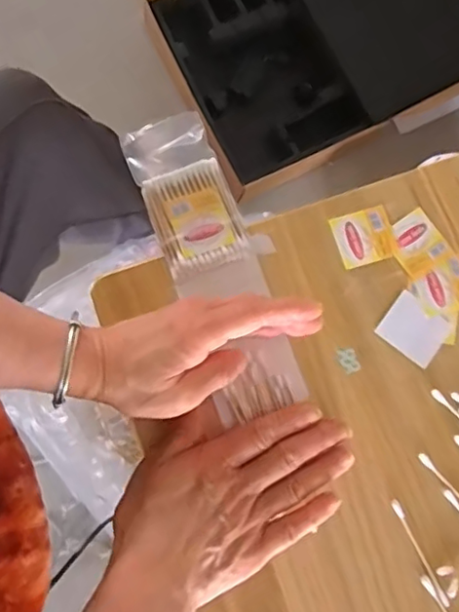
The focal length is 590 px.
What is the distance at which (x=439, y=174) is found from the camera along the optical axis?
46.6 centimetres

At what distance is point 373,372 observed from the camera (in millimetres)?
447

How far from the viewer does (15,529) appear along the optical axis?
473 millimetres

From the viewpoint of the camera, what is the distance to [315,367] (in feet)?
1.468

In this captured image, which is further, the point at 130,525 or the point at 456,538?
the point at 456,538

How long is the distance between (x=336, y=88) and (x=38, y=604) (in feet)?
2.941

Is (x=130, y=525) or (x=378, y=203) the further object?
(x=378, y=203)

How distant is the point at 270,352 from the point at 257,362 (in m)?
0.013

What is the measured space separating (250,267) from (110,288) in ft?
0.346

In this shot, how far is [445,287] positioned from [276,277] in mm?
128

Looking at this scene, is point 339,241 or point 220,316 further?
point 339,241

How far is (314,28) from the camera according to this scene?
1.059 metres

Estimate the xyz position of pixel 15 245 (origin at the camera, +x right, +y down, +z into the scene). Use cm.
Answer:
(-18.5, -5.4, 49.0)

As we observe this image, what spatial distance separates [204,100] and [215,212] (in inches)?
26.93

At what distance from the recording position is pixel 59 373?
35.8 cm

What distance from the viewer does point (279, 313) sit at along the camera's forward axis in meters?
0.368

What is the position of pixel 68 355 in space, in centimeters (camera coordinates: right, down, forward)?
(-9.9, 2.8, 35.8)

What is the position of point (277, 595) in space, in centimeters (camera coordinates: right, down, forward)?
(3.0, 19.0, 42.0)

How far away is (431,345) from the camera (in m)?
0.452

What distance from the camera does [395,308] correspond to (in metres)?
0.453

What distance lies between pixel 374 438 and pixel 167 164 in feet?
0.825
